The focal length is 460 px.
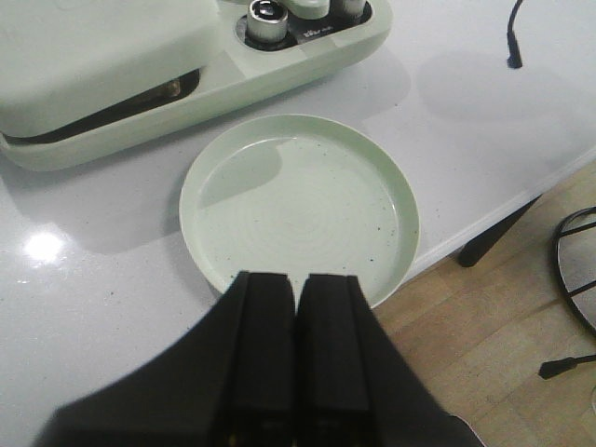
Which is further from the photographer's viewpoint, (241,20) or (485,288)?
(485,288)

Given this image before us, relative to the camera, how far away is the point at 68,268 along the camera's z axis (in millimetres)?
323

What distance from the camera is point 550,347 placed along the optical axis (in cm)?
115.3

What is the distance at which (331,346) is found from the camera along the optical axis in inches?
3.31

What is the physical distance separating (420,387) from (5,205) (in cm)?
35.6

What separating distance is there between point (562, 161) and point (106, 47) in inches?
16.06

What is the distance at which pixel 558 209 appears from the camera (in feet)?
4.539

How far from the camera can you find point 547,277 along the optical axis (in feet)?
4.122

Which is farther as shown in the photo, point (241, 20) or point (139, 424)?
point (241, 20)

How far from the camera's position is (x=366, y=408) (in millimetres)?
70

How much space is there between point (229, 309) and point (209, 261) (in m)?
0.245

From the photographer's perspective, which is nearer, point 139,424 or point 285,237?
point 139,424

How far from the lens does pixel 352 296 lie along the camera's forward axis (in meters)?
0.103

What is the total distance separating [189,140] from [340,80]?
16.5cm

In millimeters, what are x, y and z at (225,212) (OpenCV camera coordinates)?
(-57, 8, 356)

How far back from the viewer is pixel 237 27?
0.387m

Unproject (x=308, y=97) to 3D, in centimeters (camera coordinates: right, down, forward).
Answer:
(0.9, -10.1, 43.9)

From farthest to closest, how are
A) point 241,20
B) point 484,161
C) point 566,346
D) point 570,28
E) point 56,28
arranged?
1. point 566,346
2. point 570,28
3. point 484,161
4. point 241,20
5. point 56,28

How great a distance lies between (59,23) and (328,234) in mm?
235

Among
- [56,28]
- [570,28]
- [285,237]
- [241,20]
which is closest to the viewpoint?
[56,28]

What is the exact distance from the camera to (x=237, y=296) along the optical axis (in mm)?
100

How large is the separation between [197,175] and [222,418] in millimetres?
303

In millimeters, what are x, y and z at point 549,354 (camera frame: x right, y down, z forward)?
(624, 376, 1144)
